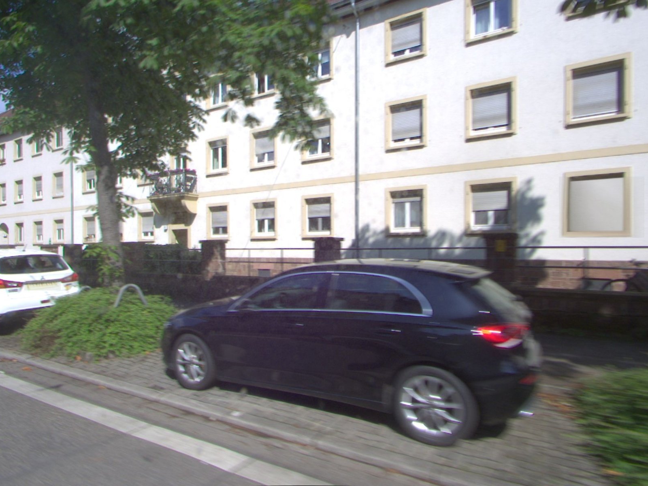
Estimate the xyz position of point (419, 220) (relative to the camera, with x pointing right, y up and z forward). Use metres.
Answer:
(3.37, 0.75, 14.30)

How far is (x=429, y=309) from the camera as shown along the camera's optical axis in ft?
11.0

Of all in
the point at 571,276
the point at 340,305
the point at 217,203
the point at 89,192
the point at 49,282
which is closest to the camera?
the point at 340,305

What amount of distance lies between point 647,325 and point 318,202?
11.5 metres

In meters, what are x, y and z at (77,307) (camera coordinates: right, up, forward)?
(-4.04, -1.02, 6.29)

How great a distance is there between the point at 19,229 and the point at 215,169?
20.2 metres

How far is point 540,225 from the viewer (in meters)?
12.3

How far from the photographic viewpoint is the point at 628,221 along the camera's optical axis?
37.2 ft

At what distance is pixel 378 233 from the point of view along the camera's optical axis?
14.8 metres

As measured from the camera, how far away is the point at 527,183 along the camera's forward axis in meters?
12.5

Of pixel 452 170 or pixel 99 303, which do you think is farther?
pixel 452 170

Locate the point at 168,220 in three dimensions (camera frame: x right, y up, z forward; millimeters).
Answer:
(-8169, 1151, 20409)

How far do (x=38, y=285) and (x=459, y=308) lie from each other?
26.8 ft

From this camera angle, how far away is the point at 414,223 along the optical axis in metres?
14.4

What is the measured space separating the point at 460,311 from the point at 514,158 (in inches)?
436

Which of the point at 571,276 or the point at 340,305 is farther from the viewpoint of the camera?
the point at 571,276

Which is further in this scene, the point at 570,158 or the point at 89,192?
the point at 89,192

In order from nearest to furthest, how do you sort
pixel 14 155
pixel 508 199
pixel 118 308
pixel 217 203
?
1. pixel 118 308
2. pixel 508 199
3. pixel 217 203
4. pixel 14 155

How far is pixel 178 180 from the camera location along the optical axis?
18.9 m

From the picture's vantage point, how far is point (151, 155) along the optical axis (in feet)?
30.7

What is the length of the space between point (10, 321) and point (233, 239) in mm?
10283

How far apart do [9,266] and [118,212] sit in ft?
9.74

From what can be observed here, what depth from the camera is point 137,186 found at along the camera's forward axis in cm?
2163
